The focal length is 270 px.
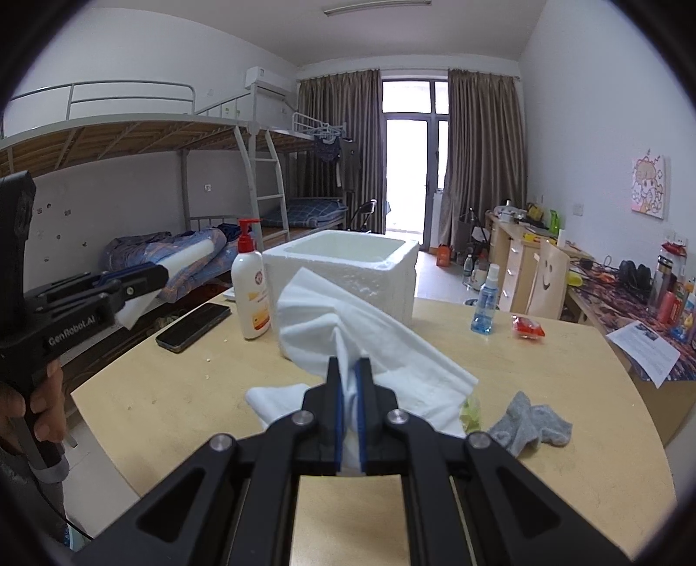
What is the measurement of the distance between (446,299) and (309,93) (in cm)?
364.6

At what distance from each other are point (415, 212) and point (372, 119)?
1515 millimetres

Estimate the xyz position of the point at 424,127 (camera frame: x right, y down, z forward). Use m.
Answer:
(1.081, -2.394, 3.112)

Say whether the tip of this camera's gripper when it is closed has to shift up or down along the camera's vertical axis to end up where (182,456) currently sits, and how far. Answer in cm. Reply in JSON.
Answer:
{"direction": "down", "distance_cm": 14.0}

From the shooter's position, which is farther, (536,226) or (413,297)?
(536,226)

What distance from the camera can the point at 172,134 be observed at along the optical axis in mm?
1331

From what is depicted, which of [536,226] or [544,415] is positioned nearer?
[544,415]

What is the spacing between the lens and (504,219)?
7.097 ft

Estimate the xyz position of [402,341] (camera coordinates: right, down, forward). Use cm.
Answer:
(2.6, 2.2, 12.7)

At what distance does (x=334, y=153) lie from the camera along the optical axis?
106.85 inches

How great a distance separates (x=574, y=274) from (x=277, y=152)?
12.537 feet

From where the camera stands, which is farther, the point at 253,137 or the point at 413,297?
the point at 253,137

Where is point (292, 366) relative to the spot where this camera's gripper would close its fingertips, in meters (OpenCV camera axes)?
(-0.083, 0.065, 0.247)

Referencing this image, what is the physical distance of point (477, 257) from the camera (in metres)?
2.713

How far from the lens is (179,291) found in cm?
130.4

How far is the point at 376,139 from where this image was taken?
325.4cm

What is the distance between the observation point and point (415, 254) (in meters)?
0.381

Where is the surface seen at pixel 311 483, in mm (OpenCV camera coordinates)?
(-36, 179, 208)

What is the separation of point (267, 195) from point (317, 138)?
1190 mm

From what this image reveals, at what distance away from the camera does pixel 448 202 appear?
3.264m

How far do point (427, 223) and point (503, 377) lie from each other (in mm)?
3602

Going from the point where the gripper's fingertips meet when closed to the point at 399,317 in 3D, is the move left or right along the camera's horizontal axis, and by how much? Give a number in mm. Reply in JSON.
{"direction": "right", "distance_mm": 65}

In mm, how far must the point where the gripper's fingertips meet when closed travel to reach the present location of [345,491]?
163

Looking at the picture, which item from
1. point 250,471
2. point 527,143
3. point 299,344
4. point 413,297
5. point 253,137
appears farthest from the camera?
point 527,143

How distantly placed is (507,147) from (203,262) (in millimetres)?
3641

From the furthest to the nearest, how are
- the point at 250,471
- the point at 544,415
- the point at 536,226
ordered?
1. the point at 536,226
2. the point at 544,415
3. the point at 250,471

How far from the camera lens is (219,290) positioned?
1871 mm
